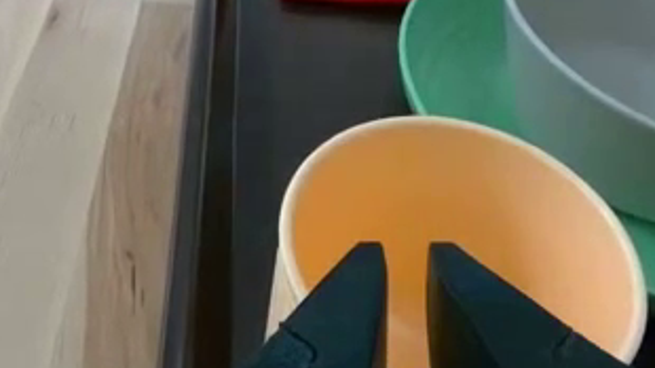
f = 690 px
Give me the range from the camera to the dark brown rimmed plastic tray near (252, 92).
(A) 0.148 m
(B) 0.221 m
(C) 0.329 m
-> C
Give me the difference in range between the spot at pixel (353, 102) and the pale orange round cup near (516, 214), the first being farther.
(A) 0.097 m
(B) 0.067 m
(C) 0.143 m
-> C
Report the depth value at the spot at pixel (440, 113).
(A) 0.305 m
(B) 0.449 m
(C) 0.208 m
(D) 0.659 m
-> A
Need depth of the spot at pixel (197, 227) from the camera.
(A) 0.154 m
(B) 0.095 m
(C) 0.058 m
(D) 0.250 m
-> D
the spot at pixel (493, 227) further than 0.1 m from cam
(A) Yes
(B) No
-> A
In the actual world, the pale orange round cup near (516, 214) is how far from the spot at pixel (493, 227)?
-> 0.008 m.
